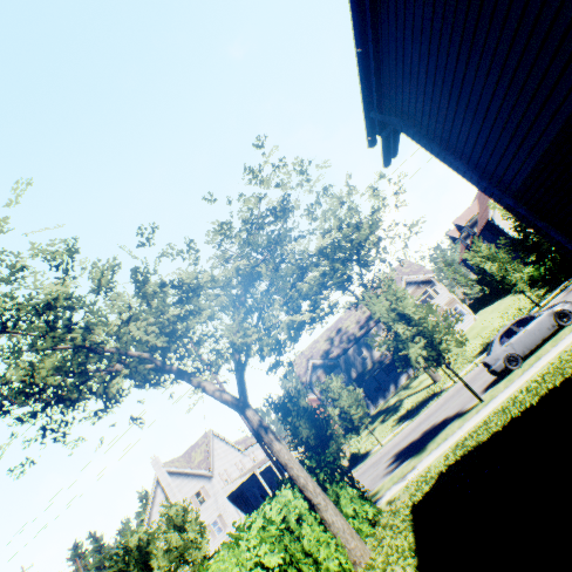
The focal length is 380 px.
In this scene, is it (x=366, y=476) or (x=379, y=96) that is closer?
(x=379, y=96)

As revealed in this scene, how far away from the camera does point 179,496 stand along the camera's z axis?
4570cm

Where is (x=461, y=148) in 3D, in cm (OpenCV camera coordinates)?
(321, -256, 691)

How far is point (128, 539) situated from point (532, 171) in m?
24.8

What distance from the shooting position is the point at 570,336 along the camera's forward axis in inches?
637

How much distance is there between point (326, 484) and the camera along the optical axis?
1352 cm

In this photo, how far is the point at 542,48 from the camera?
414cm

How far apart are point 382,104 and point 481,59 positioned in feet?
10.4

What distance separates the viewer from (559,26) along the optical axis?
3806 millimetres

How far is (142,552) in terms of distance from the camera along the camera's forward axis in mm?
20728

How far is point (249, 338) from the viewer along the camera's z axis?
11394mm

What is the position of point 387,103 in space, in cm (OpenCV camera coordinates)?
(211, -384, 772)

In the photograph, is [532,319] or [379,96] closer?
[379,96]

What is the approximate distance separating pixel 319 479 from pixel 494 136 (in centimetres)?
1144

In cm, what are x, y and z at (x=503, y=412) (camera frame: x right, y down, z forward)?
(802, 461, 1470)

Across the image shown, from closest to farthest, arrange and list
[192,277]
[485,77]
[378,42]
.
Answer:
1. [485,77]
2. [378,42]
3. [192,277]

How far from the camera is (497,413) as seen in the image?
49.1 ft

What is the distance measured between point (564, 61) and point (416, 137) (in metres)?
3.89

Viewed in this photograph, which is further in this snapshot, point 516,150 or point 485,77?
point 516,150

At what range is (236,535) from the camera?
365 inches

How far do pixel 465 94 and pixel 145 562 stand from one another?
25.9 metres

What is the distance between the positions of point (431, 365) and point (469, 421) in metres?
2.62

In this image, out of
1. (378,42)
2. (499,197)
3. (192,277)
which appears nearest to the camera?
(378,42)
